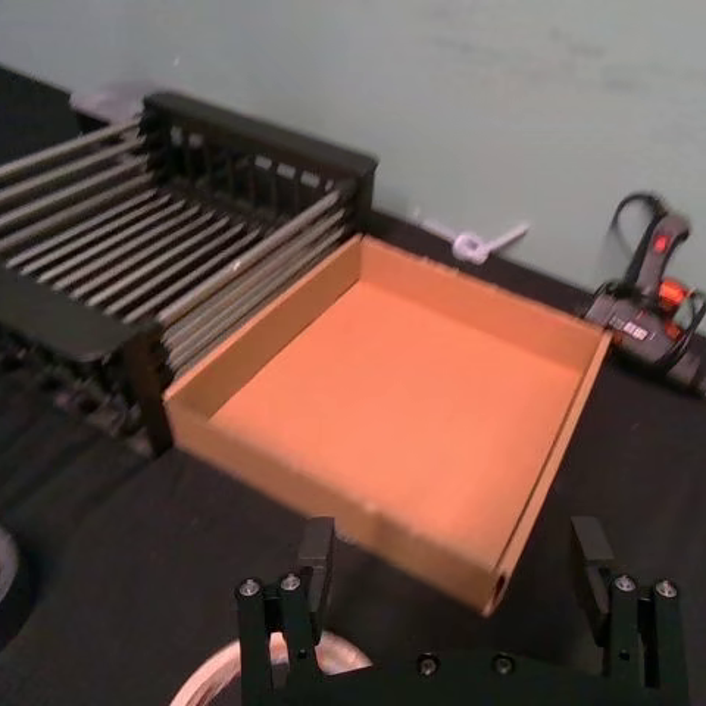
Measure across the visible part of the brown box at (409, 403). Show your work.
Physical span ≈ 20.1 cm
Opposite edges: (247, 323), (554, 476)
Apparent span = √((554 − 247)² + (476 − 323)²) = 343 px
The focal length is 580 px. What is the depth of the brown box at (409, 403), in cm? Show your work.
Distance = focal length × physical span / apparent span = 580 × 20.1 / 343 = 34.0 cm
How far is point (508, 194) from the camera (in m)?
0.481
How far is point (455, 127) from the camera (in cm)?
47.1
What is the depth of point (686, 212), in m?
0.418
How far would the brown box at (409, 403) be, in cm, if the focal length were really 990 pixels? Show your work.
Distance = focal length × physical span / apparent span = 990 × 20.1 / 343 = 58.0 cm
